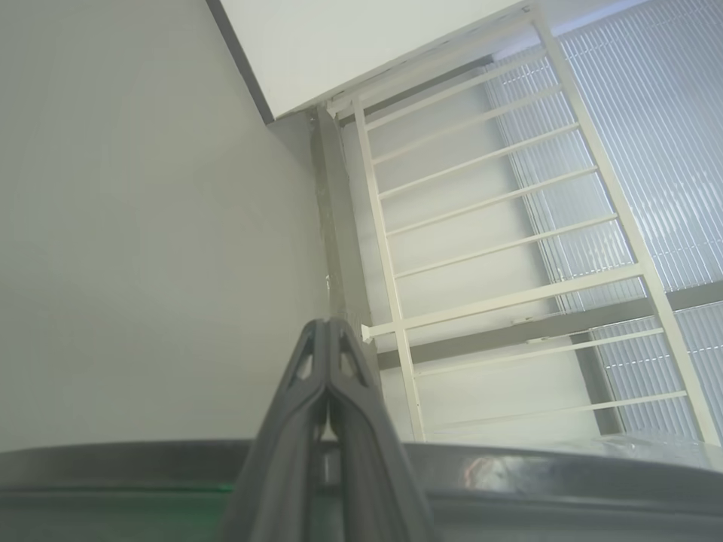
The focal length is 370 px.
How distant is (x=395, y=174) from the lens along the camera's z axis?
1.328 meters

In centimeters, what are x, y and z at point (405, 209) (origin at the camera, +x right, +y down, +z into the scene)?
(15.3, -21.3, 129.4)

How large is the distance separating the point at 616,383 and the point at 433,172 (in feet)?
2.726

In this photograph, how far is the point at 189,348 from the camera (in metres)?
0.696

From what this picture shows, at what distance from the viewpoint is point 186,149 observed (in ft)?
2.677

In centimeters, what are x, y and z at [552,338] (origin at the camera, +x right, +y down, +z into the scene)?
(56.5, 20.1, 112.9)

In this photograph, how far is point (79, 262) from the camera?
53.8 centimetres

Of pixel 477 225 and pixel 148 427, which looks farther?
pixel 477 225

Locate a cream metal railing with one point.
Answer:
(495, 226)

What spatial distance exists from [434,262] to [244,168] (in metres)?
0.667

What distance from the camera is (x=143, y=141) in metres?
0.707

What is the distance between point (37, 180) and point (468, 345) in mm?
1139

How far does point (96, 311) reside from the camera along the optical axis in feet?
1.787

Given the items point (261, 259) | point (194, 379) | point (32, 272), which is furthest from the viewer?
point (261, 259)

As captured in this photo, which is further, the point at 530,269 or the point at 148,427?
the point at 530,269

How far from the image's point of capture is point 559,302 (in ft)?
3.692

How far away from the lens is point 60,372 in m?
0.480

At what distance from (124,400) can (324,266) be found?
0.831m
